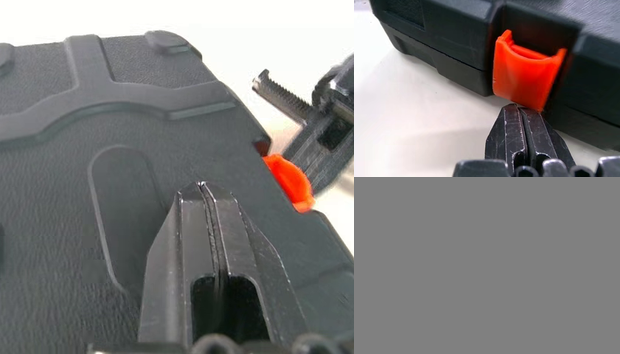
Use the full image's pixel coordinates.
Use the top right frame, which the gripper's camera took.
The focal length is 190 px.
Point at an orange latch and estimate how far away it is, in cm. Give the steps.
Position in the image: (527, 77)
Opposite edges: (493, 56), (553, 81)
Span in the image = √((553 − 493)² + (81 − 56)²) = 65 px
Physical span ≈ 2.7 cm
Distance from the camera = focal length × physical span / span in the image = 190 × 2.7 / 65 = 7.9 cm
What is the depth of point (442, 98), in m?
0.119
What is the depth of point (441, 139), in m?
0.103
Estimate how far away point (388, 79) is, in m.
0.126
